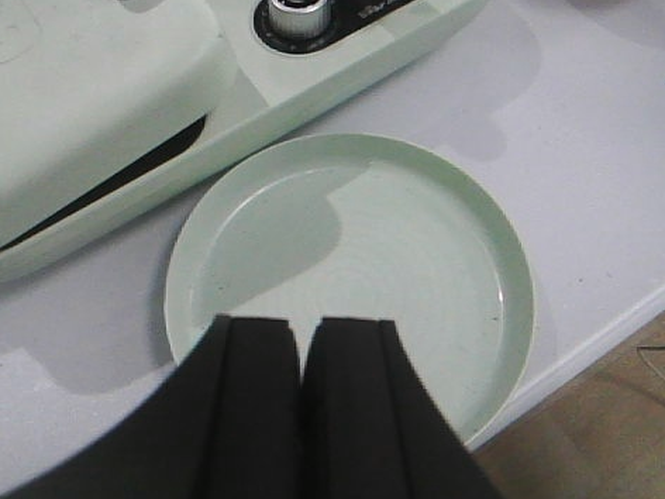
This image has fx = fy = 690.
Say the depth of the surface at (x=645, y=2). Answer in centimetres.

Looks like 45.8 centimetres.

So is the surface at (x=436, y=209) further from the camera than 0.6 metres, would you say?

No.

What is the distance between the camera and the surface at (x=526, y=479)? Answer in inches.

42.1 inches from the camera.

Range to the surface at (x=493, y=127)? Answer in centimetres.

The camera is 41.5 centimetres from the surface at (x=493, y=127).

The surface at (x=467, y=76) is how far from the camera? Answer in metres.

Close to 0.431 metres.

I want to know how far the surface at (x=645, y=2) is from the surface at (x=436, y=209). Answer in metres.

About 0.218 metres apart.

